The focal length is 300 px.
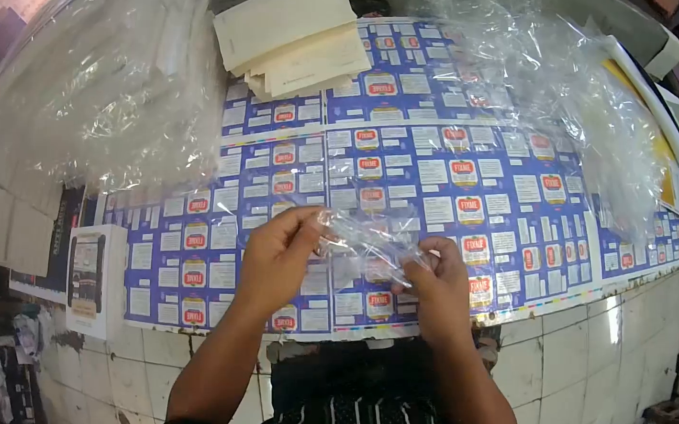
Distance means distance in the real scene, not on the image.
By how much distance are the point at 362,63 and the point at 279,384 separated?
0.55m

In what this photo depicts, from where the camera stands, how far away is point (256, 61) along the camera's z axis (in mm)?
419

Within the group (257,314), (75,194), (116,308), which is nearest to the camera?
(257,314)

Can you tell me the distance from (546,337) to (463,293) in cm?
109.5

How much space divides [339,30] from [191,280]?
45.7 centimetres

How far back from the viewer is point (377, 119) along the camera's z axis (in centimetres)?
45.3

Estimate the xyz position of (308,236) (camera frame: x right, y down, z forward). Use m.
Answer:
(-0.030, 0.023, 0.285)

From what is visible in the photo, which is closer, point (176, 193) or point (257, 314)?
point (257, 314)

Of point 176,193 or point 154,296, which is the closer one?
point 154,296

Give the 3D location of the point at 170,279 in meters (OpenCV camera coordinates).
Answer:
(-0.265, 0.105, 0.401)

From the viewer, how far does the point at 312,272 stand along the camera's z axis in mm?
392

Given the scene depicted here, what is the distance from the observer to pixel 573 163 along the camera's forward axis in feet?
1.34

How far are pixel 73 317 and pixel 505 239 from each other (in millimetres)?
746

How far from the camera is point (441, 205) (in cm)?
40.8

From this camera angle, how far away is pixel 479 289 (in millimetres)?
373

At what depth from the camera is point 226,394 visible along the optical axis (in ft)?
0.88

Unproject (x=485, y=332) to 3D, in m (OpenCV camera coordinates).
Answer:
(0.291, 0.231, 0.492)

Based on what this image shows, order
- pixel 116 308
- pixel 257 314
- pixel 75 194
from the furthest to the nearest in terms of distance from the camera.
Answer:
1. pixel 75 194
2. pixel 116 308
3. pixel 257 314

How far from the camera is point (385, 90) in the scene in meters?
0.47

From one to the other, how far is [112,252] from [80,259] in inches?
3.71

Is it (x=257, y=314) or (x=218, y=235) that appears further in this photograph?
(x=218, y=235)

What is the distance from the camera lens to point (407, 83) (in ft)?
1.55

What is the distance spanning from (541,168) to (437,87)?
0.23m
